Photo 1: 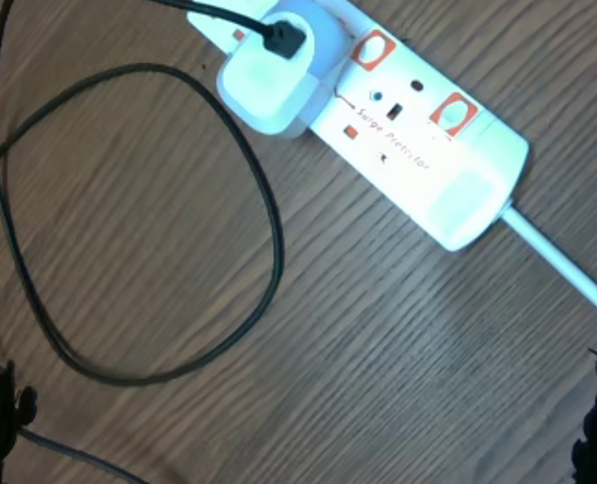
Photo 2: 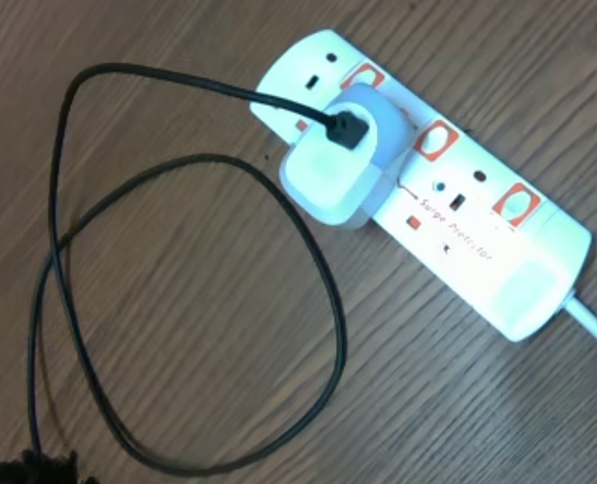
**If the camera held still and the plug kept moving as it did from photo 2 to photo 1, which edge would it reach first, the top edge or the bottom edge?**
the top edge

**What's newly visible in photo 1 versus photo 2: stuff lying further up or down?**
down

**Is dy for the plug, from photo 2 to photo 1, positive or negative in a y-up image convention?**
positive

